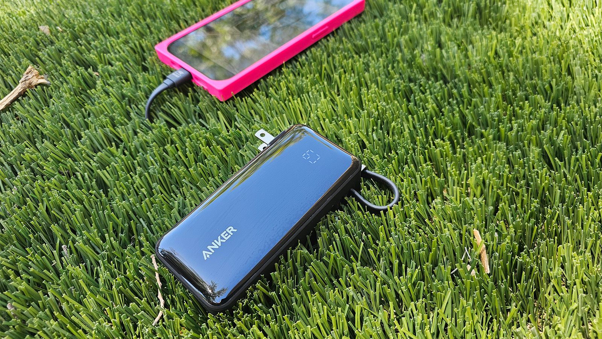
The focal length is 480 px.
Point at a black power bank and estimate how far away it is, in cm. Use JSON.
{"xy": [257, 215], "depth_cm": 21.6}
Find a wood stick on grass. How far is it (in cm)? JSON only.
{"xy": [158, 290], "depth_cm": 22.0}
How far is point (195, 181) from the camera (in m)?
0.258
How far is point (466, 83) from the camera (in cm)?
28.2
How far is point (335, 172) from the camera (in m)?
0.229
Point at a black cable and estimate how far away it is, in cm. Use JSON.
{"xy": [167, 84], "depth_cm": 29.9}
